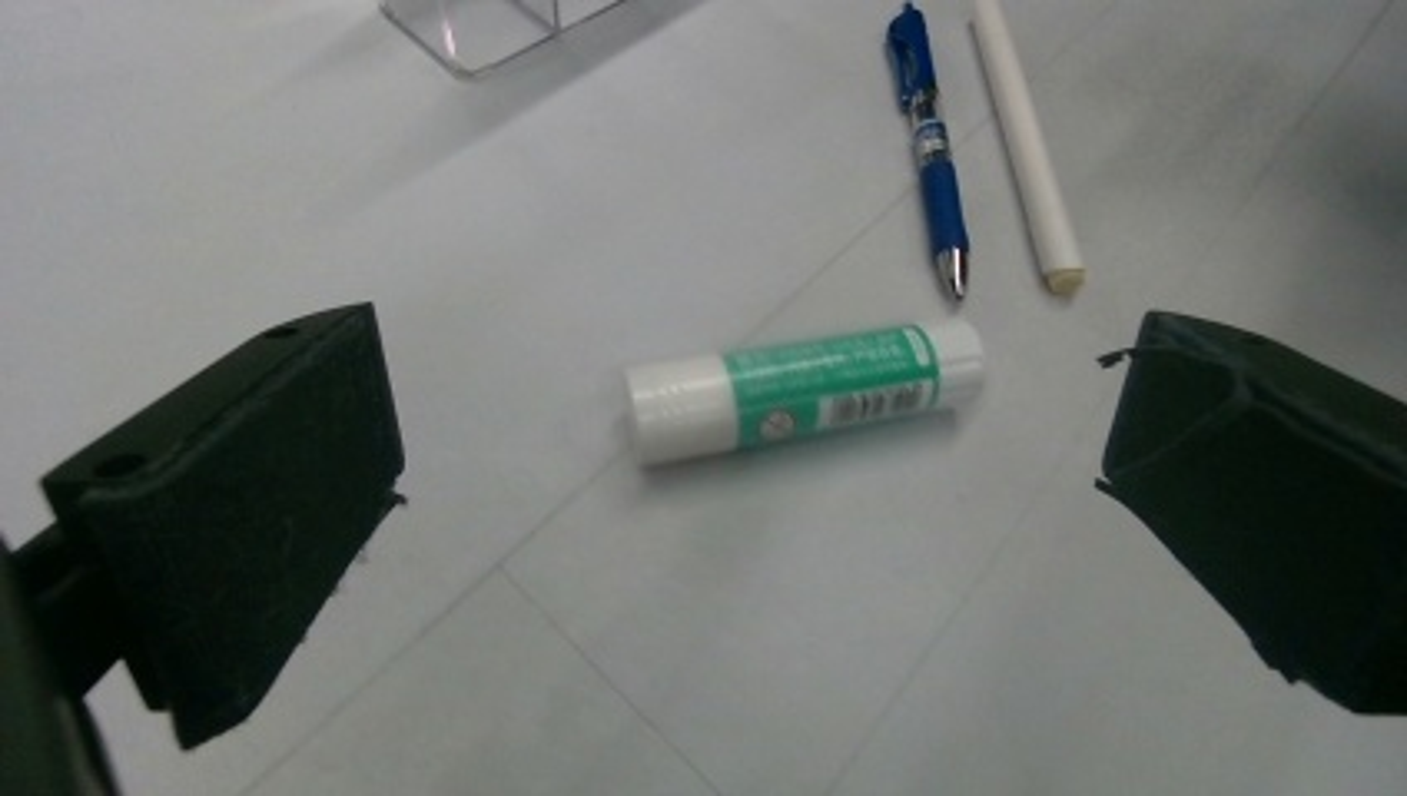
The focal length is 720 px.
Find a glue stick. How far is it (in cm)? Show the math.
Location: (774, 393)
Endpoints: (633, 417), (979, 359)
Size in pixels = √((979 − 633)² + (417 − 359)²) = 351 px
Real size ≈ 9.4 cm
Depth = focal length × real size ÷ size in pixels = 720 × 9.4 ÷ 351 = 19.3 cm
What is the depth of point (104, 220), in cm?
21.7
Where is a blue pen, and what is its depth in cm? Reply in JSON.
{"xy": [910, 58], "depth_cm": 27.5}
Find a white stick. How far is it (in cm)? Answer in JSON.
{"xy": [1056, 250], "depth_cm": 23.3}
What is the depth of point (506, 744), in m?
0.160
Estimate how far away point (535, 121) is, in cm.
25.3
